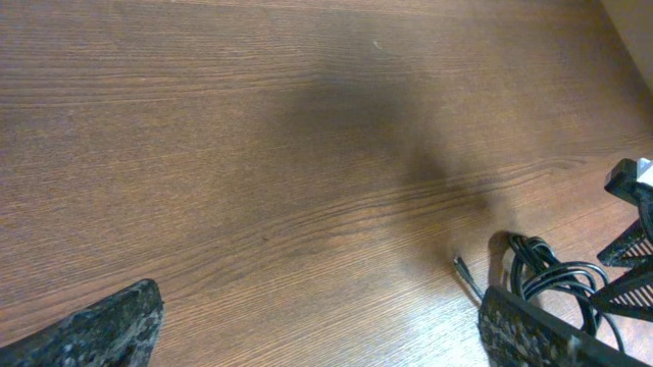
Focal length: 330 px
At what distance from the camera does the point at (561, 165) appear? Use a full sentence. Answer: Relative to the camera, the point at (561, 165) sits at a depth of 50.9 cm.
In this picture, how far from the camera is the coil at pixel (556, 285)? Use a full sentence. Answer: The camera is separated from the coil at pixel (556, 285) by 37.6 cm.
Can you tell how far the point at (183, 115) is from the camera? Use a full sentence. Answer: The camera is separated from the point at (183, 115) by 29.9 cm.
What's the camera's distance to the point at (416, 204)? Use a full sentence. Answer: Along the camera's viewing axis, the point at (416, 204) is 37.4 cm out.
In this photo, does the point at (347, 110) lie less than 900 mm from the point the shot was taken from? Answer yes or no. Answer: Yes
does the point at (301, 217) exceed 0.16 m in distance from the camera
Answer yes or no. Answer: Yes
